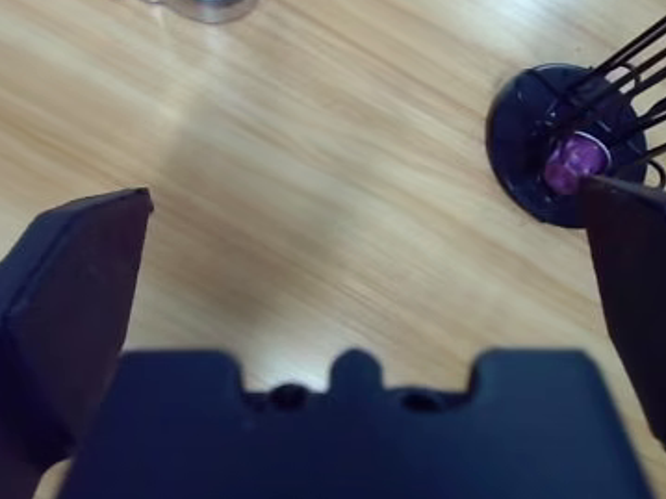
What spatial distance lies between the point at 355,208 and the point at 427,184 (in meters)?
0.049

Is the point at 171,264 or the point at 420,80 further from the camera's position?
the point at 420,80

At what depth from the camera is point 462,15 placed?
35.8cm

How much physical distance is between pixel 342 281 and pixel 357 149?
0.265 feet

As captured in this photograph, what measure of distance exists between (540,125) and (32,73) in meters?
0.301

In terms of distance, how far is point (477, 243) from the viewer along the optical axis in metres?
0.336

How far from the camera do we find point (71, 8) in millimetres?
314

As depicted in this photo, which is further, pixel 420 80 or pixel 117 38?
pixel 420 80

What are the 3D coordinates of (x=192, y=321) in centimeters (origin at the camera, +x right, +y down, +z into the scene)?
(-7.5, 3.9, 30.1)

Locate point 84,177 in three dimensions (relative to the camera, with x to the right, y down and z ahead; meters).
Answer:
(-0.135, -0.039, 0.302)

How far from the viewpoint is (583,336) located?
0.338 meters

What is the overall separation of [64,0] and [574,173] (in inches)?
12.15

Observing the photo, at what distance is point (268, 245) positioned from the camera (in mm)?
314

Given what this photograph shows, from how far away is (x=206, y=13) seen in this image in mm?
318

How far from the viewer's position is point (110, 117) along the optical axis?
30.9 cm

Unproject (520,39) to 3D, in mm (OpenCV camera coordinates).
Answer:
(127, -142, 363)

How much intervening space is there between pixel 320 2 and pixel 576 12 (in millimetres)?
183

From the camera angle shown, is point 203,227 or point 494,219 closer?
point 203,227

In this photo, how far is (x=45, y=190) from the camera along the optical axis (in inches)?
11.72

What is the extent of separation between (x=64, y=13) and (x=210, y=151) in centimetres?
11.4

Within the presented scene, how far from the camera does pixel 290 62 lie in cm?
33.3
